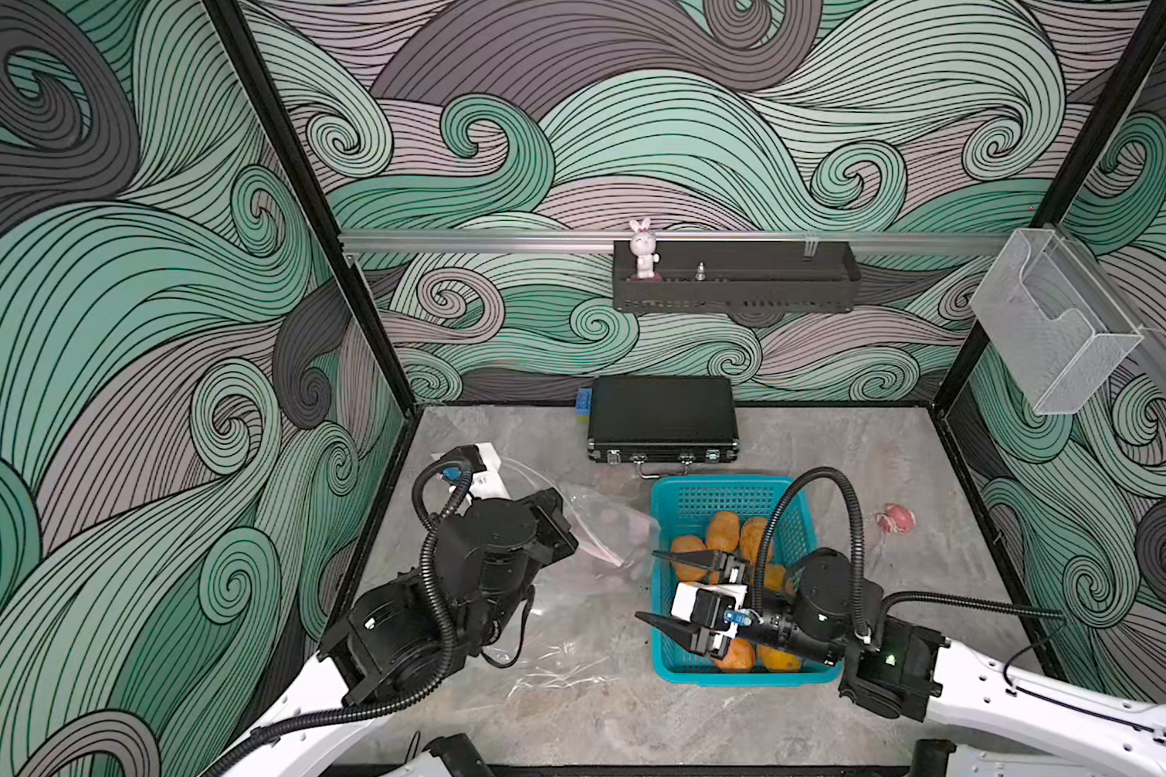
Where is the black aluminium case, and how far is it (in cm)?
(622, 408), 116.6 cm
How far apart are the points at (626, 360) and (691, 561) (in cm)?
69.9
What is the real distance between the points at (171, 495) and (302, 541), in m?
0.27
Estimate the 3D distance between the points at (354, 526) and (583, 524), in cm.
66.7
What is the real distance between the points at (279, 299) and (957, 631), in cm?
119.0
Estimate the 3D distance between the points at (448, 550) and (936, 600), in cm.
46.3
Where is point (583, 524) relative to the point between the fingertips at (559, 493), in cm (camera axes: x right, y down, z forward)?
3.1, 3.2, -2.8
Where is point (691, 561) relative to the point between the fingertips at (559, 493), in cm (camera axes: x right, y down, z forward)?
14.7, 6.4, -6.7
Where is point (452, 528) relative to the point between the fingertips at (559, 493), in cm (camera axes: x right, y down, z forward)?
-4.4, 0.9, -22.3
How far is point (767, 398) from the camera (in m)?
1.27
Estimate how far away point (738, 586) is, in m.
0.56
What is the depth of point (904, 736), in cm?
80.7
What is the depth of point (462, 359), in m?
1.19
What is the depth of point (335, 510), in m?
1.00
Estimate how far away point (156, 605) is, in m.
0.64
